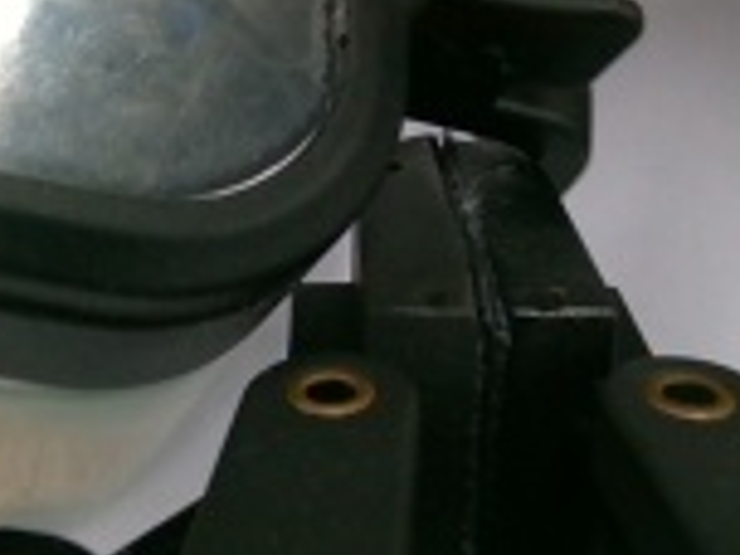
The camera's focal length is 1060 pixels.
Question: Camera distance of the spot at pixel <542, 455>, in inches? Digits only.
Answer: 3.2

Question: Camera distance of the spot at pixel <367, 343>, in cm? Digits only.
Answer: 7.9

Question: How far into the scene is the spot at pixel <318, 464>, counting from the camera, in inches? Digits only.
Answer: 2.6

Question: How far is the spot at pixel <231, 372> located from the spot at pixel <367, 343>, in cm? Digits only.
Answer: 7.3

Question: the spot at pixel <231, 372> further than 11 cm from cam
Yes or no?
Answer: yes

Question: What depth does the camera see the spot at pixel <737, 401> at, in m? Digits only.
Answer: 0.073

